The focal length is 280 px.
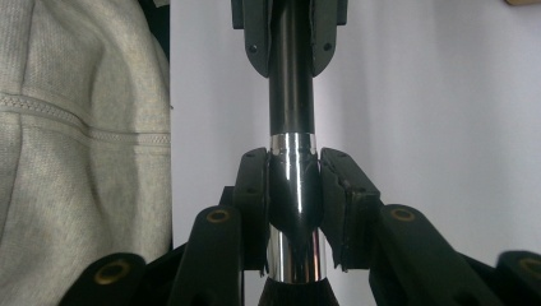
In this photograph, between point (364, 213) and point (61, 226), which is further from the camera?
point (61, 226)

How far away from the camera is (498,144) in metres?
0.179

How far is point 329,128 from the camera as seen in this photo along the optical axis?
20.1 cm

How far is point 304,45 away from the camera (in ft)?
0.275

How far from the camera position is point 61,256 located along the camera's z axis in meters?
0.220

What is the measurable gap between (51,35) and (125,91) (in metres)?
0.069

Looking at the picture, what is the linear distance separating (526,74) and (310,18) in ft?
0.592

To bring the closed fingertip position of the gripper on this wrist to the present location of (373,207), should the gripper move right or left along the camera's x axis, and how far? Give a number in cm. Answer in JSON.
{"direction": "right", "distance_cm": 1.8}

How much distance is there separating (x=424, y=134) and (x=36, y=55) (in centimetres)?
27.7

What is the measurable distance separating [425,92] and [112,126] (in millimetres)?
261

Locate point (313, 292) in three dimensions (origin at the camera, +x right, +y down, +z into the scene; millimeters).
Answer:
(13, 43, 84)

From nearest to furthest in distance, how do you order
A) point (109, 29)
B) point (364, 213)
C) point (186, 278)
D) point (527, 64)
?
point (186, 278) < point (364, 213) < point (527, 64) < point (109, 29)

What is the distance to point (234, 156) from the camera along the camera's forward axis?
0.704ft

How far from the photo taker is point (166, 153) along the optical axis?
0.249m

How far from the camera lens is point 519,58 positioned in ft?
0.586

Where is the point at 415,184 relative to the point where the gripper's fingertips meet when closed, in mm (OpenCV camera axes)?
(90, 15, 76)

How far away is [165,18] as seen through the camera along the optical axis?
341 mm

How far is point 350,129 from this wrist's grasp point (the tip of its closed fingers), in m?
0.101

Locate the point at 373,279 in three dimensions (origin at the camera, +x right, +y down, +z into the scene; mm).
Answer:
(26, 32, 70)

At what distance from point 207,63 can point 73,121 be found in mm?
112

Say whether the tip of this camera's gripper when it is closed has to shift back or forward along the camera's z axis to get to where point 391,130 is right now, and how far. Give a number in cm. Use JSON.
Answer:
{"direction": "forward", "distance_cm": 8.0}

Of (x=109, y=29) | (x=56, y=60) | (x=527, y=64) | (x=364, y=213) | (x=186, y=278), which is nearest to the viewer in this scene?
(x=186, y=278)

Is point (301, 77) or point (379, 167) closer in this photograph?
point (301, 77)

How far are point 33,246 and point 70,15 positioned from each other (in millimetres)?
197

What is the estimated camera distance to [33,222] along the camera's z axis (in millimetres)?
204

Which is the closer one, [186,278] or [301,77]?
[186,278]

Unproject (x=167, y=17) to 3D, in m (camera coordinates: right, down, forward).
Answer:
(-0.128, -0.169, 0.344)
